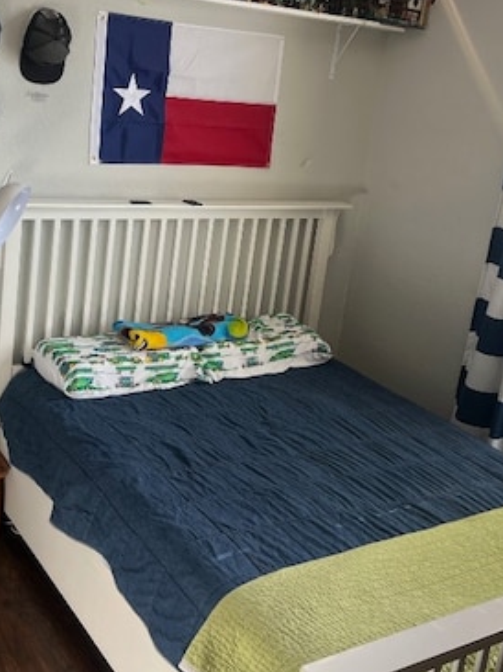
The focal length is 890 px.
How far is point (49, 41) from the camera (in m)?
2.979
